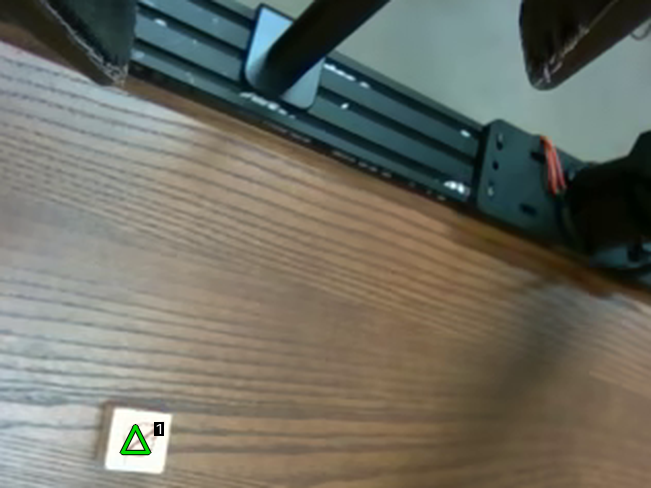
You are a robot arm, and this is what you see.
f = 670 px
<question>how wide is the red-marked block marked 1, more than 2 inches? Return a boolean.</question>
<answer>false</answer>
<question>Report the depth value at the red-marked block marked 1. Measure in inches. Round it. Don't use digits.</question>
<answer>thirteen inches</answer>
